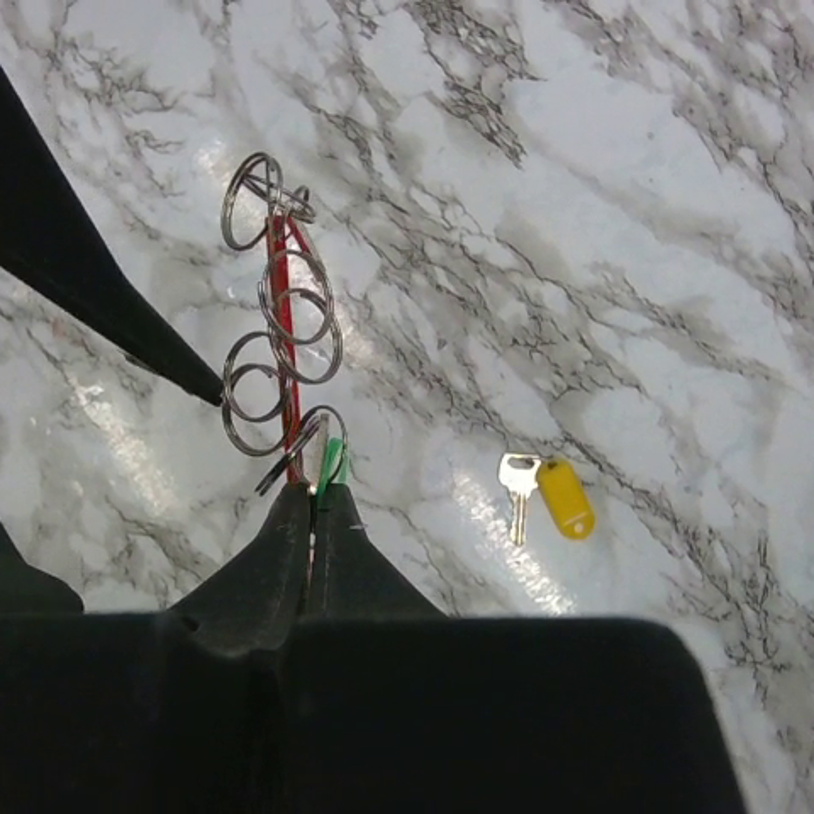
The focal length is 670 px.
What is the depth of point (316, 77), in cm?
40.7
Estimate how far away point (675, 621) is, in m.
0.38
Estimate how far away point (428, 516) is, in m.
0.39
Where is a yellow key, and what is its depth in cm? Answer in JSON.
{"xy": [563, 492], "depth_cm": 37.8}
